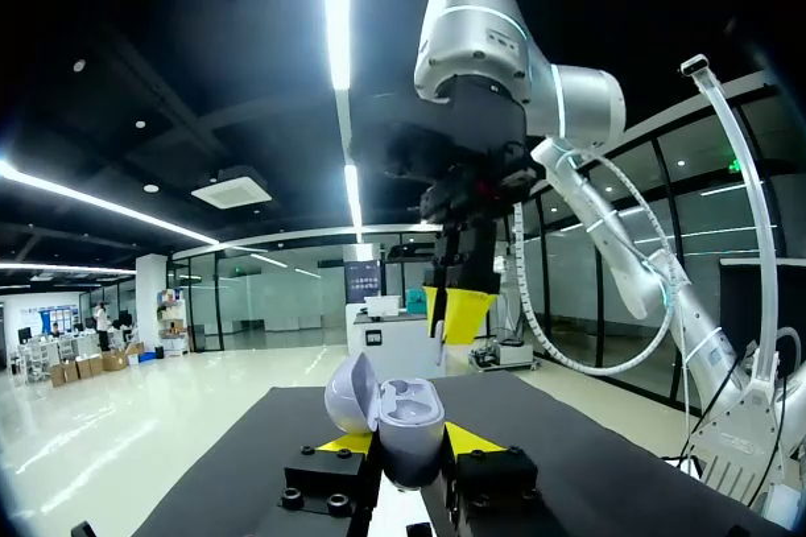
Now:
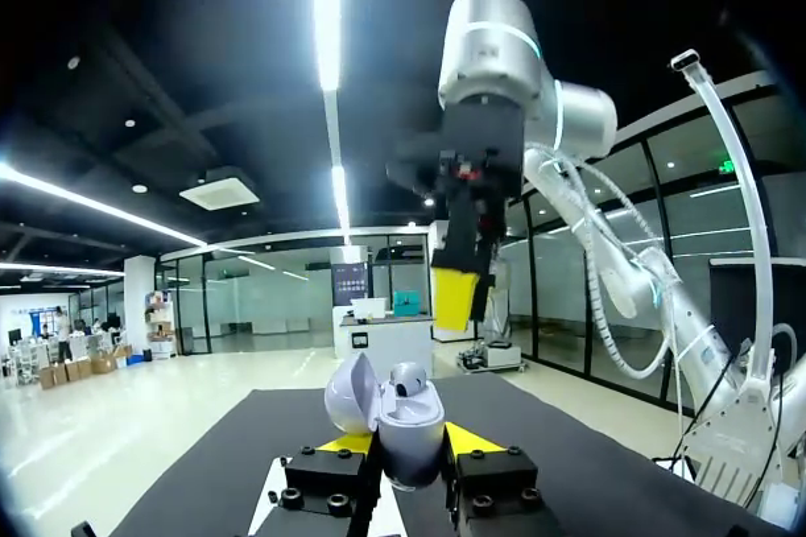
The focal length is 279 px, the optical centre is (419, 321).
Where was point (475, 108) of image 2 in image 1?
moved
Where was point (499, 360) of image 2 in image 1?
[511, 358]
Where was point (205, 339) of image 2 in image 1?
[217, 336]
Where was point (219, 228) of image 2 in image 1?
[231, 227]
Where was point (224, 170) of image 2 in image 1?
[236, 170]
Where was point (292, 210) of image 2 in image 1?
[304, 208]
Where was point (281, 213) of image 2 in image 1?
[294, 211]
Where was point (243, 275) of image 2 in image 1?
[255, 272]
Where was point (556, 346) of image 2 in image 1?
[568, 344]
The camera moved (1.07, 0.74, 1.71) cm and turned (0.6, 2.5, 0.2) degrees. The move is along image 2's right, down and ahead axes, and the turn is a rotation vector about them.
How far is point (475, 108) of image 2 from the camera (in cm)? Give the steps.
Same point in image 1: it moved, so can't triangulate
Depth by eye ~ 16.7 cm
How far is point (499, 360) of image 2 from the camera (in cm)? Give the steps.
Same point in image 1: (511, 358)
Lens distortion: small
With the camera's turn undone = (511, 358) rotated by (-0.6, -2.5, -0.2) degrees = (498, 360)
Disparity in x = 498 - 499 = -1 px, too small to triangulate
Depth by eye ~ 299.5 cm
